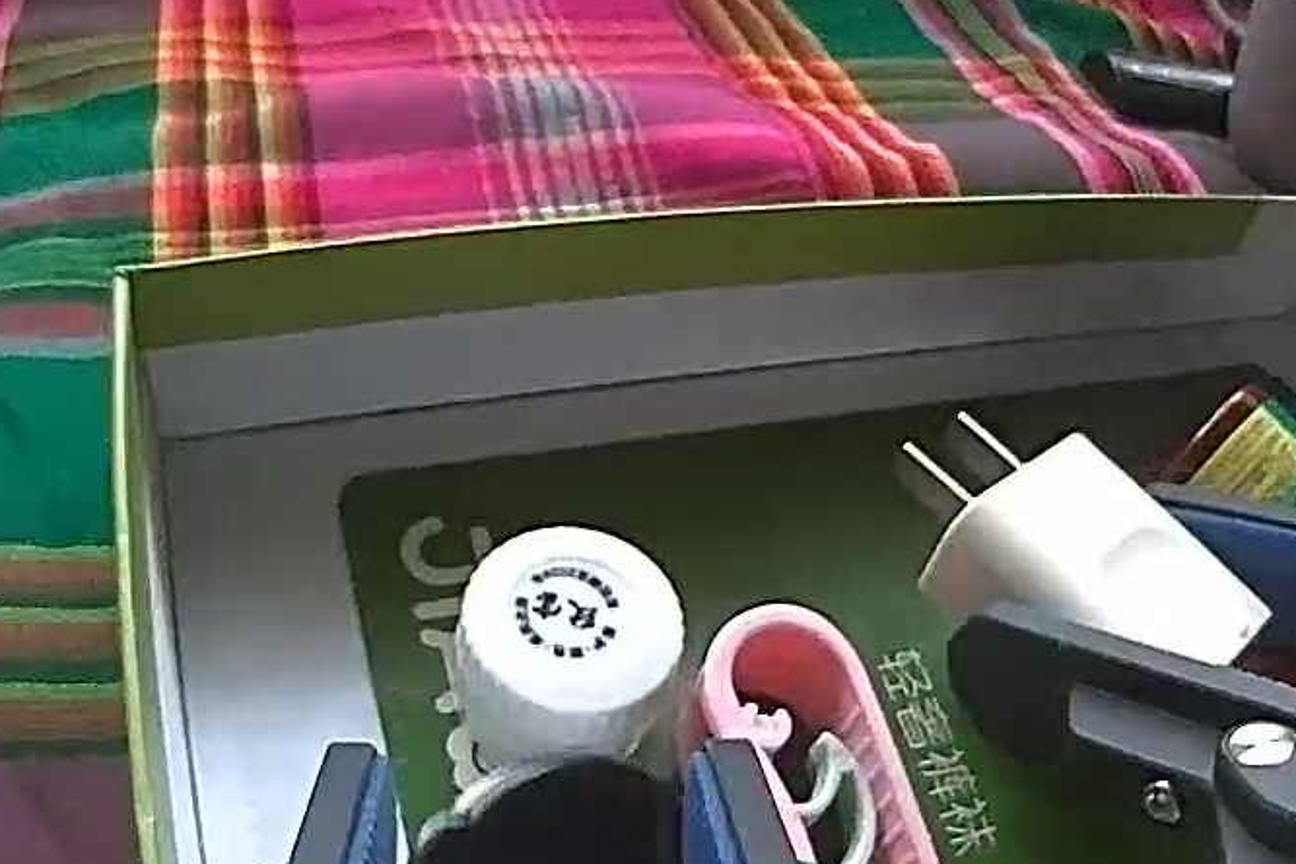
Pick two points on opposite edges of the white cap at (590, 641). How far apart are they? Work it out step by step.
Physical size ~ 2.8 cm
Edges: (449, 654), (682, 633)
Size in pixels = sqrt((682 - 449)**2 + (654 - 633)**2) = 234 px
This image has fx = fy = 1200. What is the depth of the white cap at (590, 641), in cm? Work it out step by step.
Depth = focal length * physical size / size in pixels = 1200 * 2.8 / 234 = 14.4 cm
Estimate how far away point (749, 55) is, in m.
0.27
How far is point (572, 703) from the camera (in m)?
0.13
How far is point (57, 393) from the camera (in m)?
0.18
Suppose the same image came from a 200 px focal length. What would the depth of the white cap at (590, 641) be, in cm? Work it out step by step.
Depth = focal length * physical size / size in pixels = 200 * 2.8 / 234 = 2.4 cm
